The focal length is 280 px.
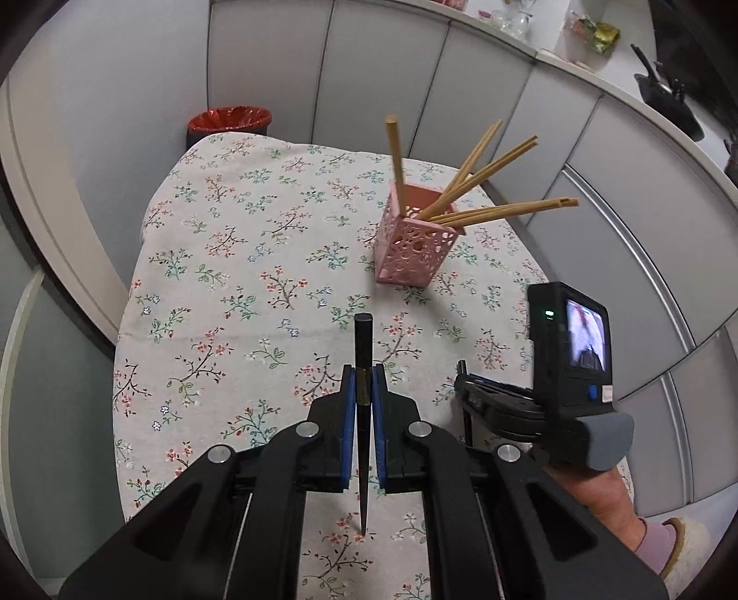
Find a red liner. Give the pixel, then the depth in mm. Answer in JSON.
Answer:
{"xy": [229, 120], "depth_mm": 689}

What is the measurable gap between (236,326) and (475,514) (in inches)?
10.57

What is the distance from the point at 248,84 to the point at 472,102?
82.5 cm

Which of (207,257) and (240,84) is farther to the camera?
(240,84)

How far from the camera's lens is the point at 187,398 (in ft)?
0.69

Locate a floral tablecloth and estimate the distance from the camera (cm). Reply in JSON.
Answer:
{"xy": [240, 259], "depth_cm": 31.1}

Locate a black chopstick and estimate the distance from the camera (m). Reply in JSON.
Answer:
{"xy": [362, 351], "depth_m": 0.122}

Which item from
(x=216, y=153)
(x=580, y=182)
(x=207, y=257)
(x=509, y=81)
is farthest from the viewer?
(x=509, y=81)

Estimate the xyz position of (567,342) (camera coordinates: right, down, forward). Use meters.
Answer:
(0.122, 0.022, 0.138)

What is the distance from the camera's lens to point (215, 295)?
27.6 centimetres

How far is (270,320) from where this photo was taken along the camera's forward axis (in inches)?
10.91

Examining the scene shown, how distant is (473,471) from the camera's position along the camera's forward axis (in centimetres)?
6.1

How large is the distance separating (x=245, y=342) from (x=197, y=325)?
0.06 meters

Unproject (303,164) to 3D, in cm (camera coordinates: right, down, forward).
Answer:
(-10.7, -24.8, 44.8)

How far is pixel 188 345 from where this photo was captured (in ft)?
0.78

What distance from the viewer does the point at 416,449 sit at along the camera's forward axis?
6.7cm

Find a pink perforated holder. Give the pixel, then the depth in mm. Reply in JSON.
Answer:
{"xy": [414, 243], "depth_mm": 286}

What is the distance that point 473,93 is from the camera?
80.7 cm

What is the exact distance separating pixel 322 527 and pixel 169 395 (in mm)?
176

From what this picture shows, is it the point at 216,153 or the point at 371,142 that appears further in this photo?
the point at 371,142

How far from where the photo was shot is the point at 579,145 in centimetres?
61.6
